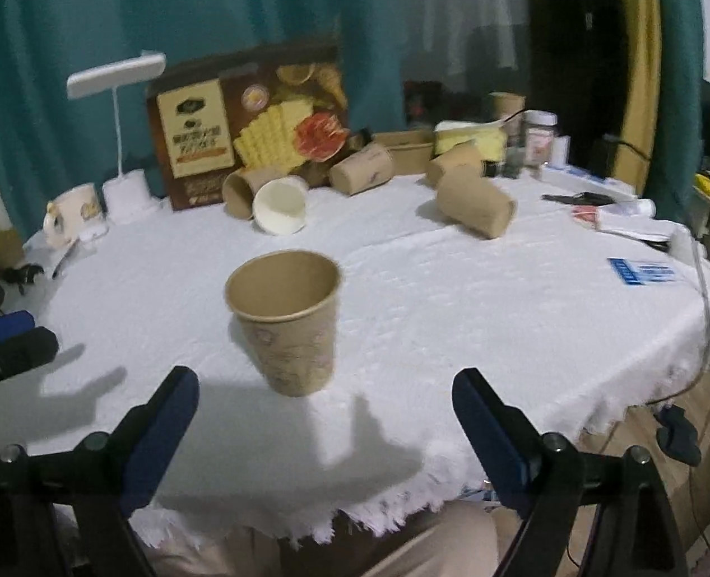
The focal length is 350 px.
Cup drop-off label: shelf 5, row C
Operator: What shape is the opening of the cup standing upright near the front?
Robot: Round
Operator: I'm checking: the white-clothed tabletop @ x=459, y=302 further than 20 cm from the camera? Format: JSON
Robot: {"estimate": true}
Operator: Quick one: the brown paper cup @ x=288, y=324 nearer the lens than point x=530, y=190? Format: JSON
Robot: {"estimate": true}
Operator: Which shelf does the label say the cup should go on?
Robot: The label says the cup should go on shelf 5.
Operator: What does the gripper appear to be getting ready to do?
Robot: It seems to be reaching for a paper cup on the table.
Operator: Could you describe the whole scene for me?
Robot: A table covered with a white fringed cloth holds several brown paper cups, one upright near the front and others lying on their sides further back. Behind them are a printed food box, a small white lamp, a mug and assorted small items, with teal curtains in the background. Dark gripper fingers reach in from the bottom of the view.
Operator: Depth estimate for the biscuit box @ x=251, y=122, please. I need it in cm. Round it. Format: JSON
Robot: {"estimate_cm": 48}
